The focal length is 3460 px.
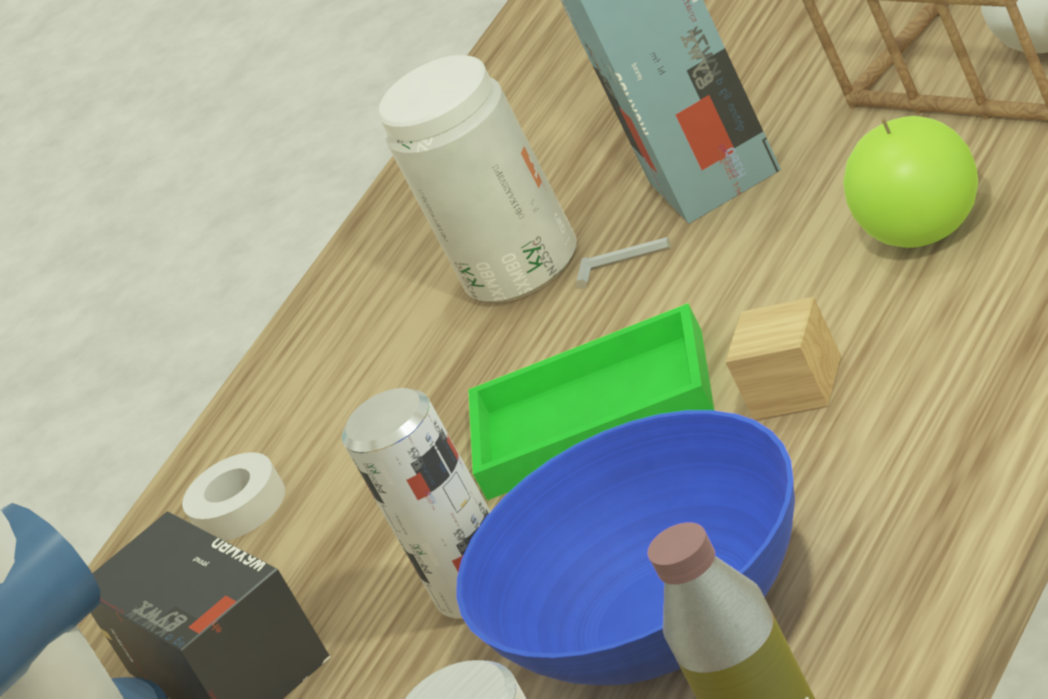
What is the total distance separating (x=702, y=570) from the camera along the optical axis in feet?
5.441

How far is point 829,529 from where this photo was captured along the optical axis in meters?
1.882

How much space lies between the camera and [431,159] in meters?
2.152

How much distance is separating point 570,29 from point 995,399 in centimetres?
66.5

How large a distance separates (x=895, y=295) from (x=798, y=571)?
0.791ft

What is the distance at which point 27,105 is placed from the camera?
4.904 meters

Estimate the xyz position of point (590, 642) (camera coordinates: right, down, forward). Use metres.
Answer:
(0.036, 0.160, 1.883)

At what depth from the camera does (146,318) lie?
13.939 feet

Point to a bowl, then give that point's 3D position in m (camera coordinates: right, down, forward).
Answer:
(601,531), at (0.043, 0.102, 1.929)

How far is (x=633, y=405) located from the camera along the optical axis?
2055 mm

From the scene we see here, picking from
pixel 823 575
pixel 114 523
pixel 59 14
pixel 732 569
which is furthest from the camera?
pixel 59 14

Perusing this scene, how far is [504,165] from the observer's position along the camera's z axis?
2.166m

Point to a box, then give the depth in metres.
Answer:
(204, 616), 1.939 metres

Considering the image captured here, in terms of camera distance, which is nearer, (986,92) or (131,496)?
(986,92)

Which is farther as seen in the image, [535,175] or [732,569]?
[535,175]

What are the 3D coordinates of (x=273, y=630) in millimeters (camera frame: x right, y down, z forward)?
(-141, 159, 1956)

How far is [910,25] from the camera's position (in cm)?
225.9

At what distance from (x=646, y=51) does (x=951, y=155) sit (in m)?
0.219

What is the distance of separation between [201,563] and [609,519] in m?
0.241
